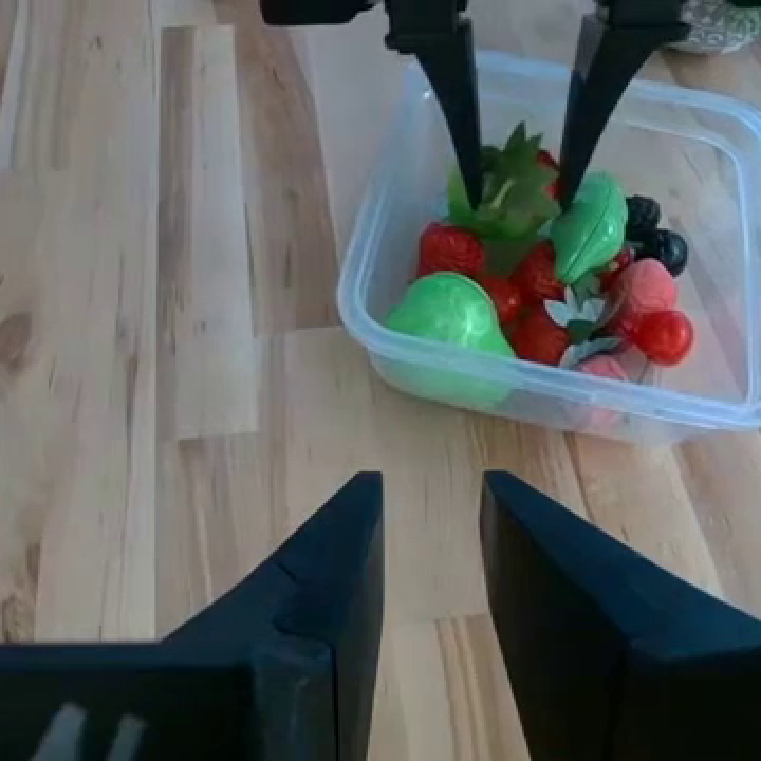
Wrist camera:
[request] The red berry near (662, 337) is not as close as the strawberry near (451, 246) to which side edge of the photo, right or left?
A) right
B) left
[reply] B
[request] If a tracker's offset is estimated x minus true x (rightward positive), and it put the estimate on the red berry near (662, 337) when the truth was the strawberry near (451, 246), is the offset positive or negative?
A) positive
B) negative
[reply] A
